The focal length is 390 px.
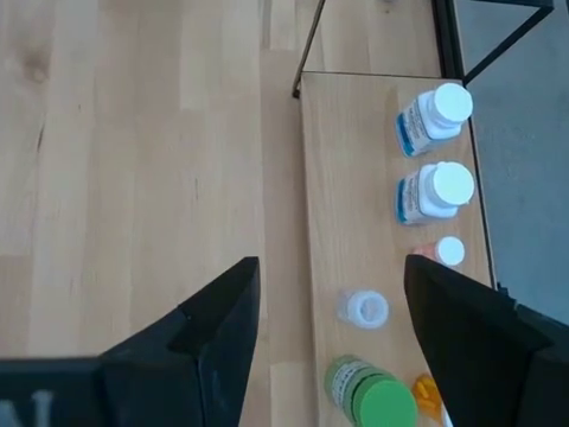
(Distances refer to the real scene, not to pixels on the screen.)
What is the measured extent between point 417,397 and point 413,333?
6.1 cm

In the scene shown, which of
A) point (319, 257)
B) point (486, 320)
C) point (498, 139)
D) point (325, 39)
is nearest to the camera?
point (486, 320)

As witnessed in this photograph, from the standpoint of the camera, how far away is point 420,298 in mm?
94

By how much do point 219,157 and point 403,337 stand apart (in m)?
0.279

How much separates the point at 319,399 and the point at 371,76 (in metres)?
0.349

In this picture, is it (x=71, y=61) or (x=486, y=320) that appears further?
(x=71, y=61)

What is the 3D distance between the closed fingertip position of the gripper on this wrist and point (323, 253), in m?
0.280

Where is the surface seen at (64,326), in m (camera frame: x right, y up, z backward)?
(-0.219, -0.113, -0.382)

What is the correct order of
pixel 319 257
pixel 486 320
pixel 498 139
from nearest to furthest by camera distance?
pixel 486 320 < pixel 319 257 < pixel 498 139

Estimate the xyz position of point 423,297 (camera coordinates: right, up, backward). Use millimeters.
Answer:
(34, -20, -92)

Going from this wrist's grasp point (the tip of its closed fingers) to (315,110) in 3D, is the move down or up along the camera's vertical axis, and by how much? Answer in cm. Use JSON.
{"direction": "up", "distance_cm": 13.0}

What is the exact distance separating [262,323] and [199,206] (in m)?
0.144

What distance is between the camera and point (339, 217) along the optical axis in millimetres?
396

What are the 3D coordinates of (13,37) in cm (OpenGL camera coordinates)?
(-30.6, 19.9, -43.1)

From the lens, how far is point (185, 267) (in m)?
0.409

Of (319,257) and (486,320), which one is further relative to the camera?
(319,257)

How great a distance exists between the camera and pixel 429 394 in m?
0.363

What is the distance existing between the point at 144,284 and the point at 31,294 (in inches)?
4.25

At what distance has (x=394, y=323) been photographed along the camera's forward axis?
38.5 centimetres

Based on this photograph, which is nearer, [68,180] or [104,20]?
[68,180]

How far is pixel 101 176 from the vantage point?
1.361 ft

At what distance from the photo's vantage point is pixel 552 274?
1416mm

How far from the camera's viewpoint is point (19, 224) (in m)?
0.394

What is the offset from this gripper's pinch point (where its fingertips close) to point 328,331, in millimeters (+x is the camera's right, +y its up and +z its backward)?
(31, -98, -265)

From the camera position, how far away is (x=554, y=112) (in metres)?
1.567

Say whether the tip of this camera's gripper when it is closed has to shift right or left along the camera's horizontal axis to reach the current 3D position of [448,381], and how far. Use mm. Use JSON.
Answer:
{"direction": "right", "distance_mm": 23}

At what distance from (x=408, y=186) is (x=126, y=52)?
356mm
